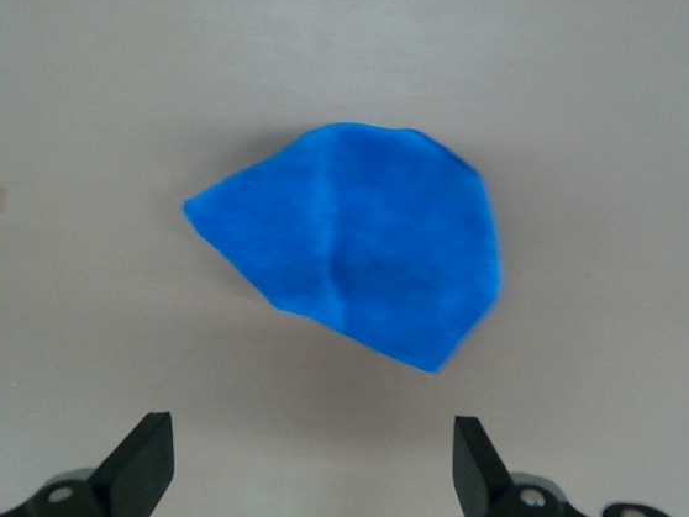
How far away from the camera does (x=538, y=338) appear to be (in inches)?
17.26

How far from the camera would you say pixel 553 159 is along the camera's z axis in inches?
15.16

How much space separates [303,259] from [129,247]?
154 millimetres

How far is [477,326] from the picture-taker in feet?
1.424

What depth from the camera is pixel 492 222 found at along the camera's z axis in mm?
399

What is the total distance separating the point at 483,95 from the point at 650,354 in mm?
290

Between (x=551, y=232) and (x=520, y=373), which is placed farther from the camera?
(x=520, y=373)

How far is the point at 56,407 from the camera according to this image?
47.2 centimetres

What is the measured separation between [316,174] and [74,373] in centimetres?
30.7

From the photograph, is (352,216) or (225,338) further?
(225,338)

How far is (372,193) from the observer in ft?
1.286

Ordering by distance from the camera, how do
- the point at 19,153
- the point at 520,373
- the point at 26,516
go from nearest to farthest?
the point at 26,516 → the point at 19,153 → the point at 520,373

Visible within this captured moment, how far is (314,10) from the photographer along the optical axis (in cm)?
35.2

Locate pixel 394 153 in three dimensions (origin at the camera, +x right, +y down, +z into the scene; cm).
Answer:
(4.0, -8.4, 38.2)

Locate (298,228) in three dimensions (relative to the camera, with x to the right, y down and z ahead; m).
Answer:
(-0.038, -0.024, 0.393)

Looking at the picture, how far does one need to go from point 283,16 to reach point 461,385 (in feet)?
1.169

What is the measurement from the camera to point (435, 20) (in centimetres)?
35.3

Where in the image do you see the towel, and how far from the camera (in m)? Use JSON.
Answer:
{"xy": [358, 246], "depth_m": 0.407}
